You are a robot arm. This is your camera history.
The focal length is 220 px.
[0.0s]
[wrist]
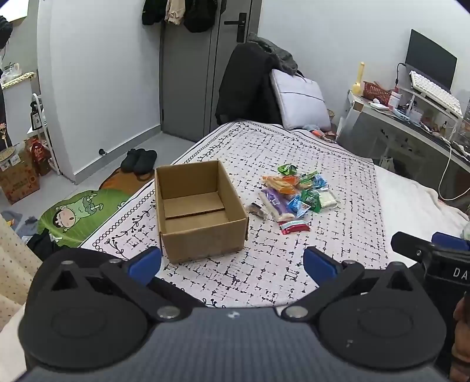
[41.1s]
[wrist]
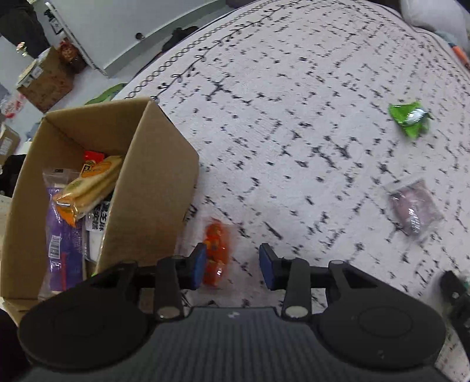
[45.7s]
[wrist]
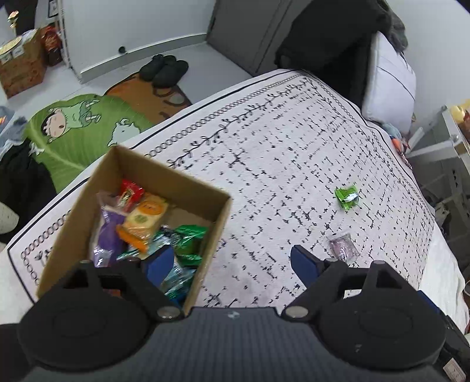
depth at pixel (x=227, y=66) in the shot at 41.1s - 23.0 centimeters
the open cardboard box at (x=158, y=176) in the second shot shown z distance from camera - 13.2 centimeters
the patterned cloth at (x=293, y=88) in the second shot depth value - 21.0 centimeters
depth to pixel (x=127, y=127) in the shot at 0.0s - 143.8 centimeters
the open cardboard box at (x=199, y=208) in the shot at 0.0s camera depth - 50.4 centimeters
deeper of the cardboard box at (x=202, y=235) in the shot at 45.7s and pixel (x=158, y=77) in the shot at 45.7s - pixel (x=158, y=77) in the shot at 45.7s
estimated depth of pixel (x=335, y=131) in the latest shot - 46.4 centimeters
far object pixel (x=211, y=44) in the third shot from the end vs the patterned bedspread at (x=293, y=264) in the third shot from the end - pixel (x=211, y=44) in the third shot from the end
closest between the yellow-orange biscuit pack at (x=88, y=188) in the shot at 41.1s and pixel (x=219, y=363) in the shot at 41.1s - pixel (x=219, y=363) in the shot at 41.1s
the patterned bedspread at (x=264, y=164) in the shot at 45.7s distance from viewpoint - 37.1 centimeters
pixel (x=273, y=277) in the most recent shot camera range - 29.5 centimeters
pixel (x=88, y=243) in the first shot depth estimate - 37.8 centimeters
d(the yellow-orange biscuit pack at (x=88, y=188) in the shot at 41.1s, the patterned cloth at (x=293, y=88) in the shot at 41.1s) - 22.4 centimeters
